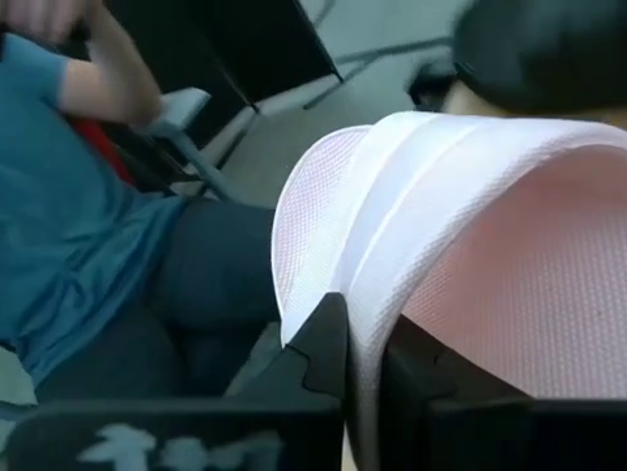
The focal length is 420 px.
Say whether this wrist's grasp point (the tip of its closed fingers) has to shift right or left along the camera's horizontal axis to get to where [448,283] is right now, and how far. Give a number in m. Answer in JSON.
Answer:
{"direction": "right", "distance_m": 0.038}

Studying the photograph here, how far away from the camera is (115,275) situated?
663mm

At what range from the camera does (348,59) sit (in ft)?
6.699

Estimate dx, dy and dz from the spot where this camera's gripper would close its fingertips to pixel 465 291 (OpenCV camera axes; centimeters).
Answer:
(4.4, 0.0, 4.0)

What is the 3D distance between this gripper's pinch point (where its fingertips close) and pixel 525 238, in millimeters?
70

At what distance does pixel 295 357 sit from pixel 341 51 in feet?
7.407

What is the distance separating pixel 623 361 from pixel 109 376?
67.1cm

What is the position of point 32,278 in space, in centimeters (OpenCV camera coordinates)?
(-43.9, 6.6, 65.3)

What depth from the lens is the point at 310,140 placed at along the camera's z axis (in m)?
1.806

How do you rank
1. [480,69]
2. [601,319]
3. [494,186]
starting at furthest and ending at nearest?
1. [480,69]
2. [601,319]
3. [494,186]

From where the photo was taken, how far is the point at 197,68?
1.953 meters

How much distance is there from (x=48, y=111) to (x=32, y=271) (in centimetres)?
24.7

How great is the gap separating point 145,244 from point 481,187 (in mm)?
669

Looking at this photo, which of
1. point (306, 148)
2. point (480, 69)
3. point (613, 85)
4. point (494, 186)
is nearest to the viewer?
point (494, 186)

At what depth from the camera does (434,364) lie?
6.7cm

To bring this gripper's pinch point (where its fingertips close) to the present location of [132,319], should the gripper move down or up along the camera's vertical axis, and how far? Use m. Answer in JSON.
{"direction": "down", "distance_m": 0.118}

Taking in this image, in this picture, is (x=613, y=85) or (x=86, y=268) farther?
(x=86, y=268)

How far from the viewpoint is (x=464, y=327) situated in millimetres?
150

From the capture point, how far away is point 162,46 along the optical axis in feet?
6.011

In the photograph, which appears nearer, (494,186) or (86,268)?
(494,186)

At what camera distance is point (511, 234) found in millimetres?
141

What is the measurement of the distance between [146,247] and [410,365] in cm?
67.4

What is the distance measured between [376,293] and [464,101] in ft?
0.832

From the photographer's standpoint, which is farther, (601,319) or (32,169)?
(32,169)

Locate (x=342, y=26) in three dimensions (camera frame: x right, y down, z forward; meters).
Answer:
(0.157, -1.115, 2.276)

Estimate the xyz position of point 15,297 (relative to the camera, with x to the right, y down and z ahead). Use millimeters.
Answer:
(-467, 97, 654)

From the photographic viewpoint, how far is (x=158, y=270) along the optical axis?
0.693 meters
